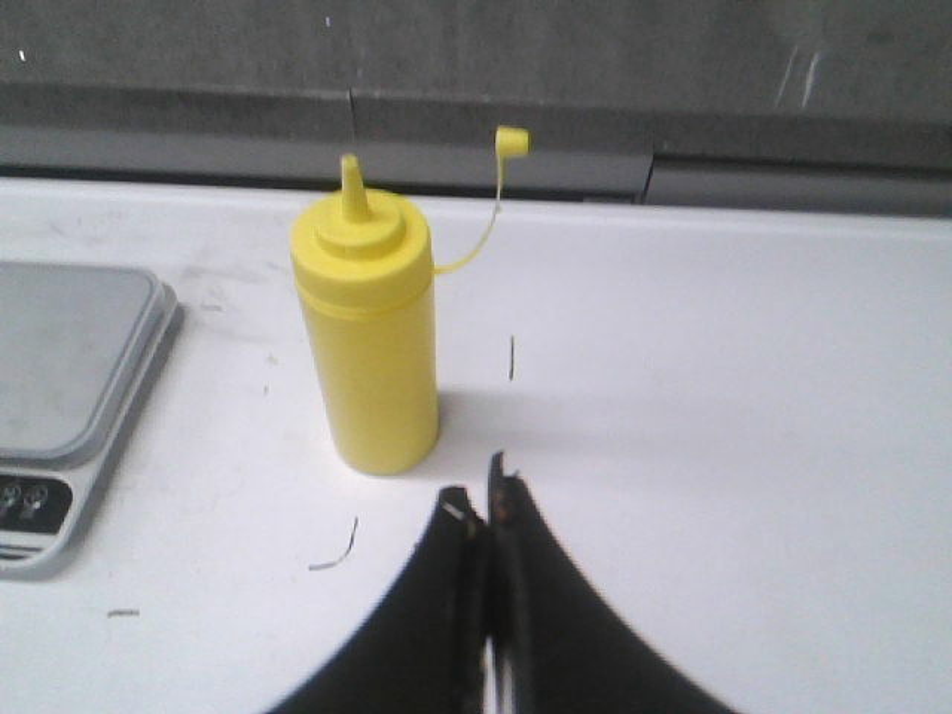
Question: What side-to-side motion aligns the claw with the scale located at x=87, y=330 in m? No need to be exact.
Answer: left 0.23

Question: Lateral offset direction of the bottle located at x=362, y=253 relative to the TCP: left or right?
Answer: left

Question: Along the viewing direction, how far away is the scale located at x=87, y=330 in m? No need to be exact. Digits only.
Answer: 0.44

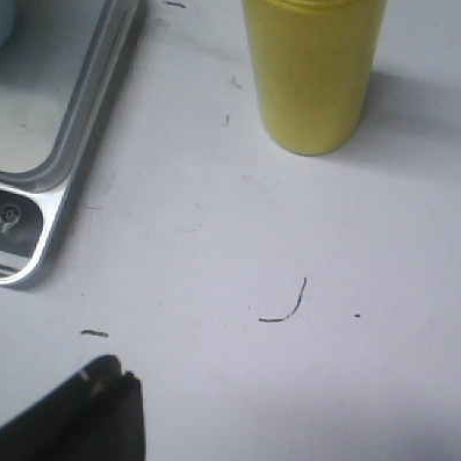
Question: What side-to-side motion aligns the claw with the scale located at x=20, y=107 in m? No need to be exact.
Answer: left 0.16

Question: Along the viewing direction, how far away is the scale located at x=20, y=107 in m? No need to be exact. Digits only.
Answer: 0.31

